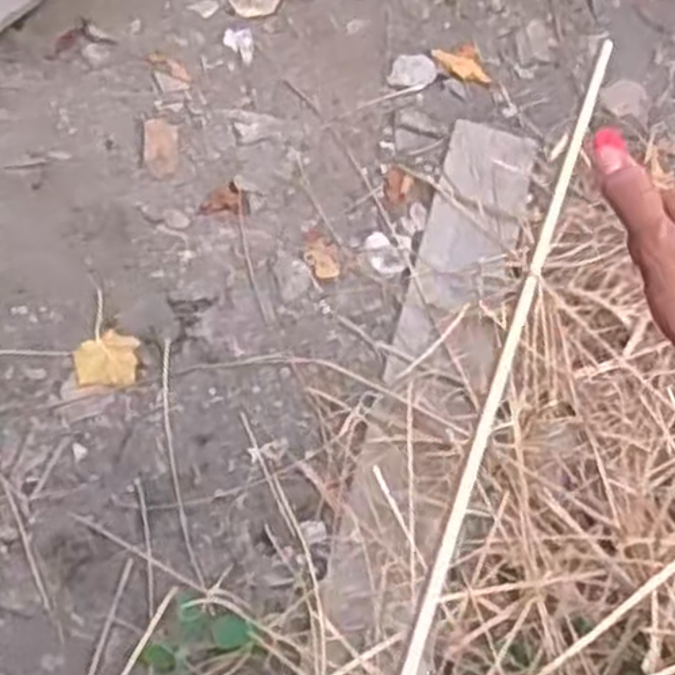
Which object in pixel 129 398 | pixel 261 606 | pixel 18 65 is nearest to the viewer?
pixel 261 606

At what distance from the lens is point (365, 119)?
47.23 inches

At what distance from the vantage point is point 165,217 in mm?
1065

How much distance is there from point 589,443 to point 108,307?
0.498 meters

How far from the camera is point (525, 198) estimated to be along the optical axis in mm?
1143

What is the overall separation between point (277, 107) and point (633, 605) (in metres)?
0.685

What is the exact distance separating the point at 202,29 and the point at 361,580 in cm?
70.9

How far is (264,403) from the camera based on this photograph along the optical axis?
0.993 meters

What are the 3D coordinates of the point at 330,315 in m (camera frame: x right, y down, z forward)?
(-0.007, -0.024, 1.052)

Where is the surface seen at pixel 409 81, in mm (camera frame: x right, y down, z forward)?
(91, -324, 1226)

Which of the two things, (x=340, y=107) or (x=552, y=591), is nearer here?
(x=552, y=591)

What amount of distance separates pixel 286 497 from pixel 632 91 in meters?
0.696

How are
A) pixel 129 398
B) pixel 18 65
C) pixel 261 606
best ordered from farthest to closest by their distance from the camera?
pixel 18 65 → pixel 129 398 → pixel 261 606

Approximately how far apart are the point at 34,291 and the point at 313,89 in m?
0.428

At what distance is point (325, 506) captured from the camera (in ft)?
3.014

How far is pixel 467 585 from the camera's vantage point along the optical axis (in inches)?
34.80

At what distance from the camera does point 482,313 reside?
3.382 feet

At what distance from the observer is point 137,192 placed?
1.070m

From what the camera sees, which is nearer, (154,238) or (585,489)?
(585,489)

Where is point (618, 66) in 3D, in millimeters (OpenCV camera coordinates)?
(393, -377, 1339)

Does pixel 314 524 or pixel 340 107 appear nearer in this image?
pixel 314 524

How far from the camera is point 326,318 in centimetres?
105.0

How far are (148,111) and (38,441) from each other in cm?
41.0
